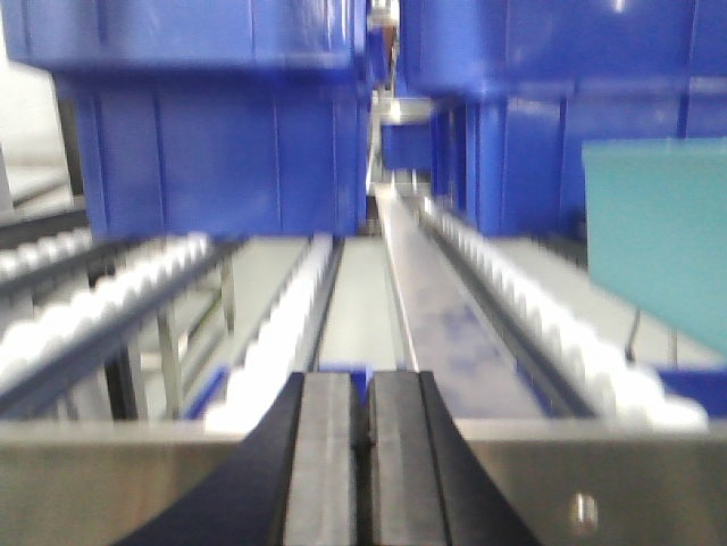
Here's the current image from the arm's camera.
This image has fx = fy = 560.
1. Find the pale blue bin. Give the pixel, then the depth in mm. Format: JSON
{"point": [659, 232], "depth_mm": 367}
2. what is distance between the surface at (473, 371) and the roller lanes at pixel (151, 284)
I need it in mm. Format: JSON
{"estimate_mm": 302}
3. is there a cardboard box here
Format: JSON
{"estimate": false}
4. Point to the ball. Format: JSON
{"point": null}
